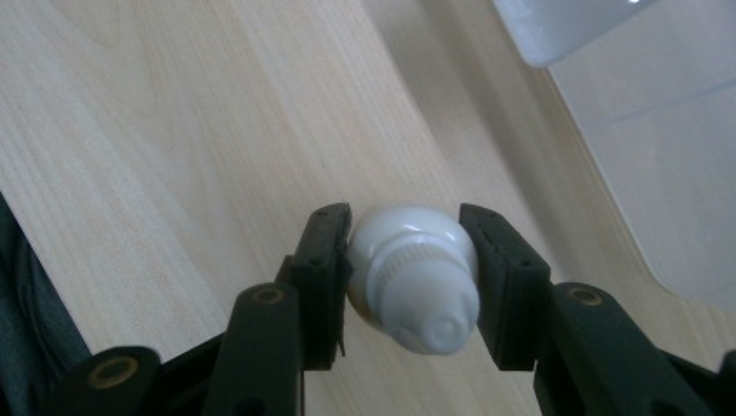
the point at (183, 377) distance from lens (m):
0.062
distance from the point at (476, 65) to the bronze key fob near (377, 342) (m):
No bronze key fob in this image
